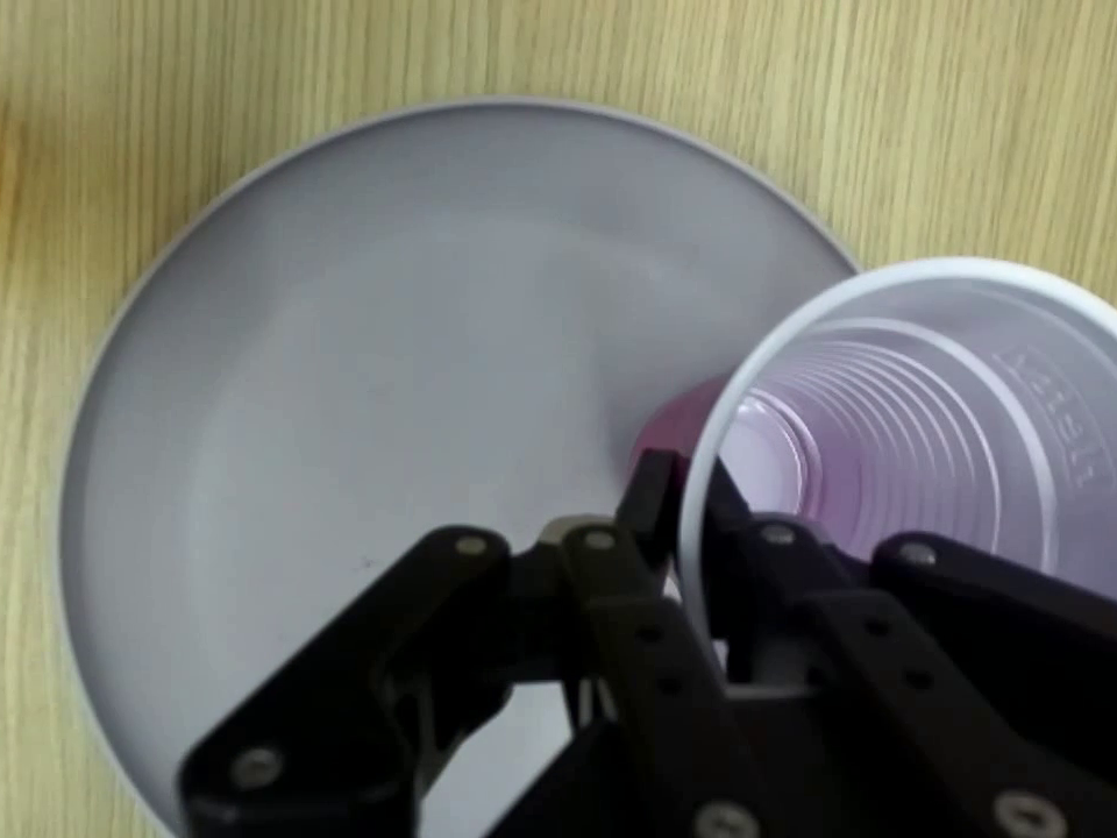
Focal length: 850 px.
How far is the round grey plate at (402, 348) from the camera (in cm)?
25.6
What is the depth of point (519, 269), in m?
0.257
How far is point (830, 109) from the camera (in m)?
0.256
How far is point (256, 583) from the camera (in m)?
0.263
